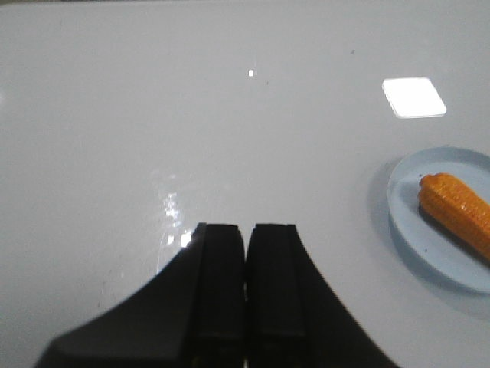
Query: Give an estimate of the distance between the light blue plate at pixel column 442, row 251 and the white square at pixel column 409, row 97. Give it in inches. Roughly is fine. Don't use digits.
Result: ten inches
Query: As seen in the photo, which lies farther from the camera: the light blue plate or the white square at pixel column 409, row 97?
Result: the white square
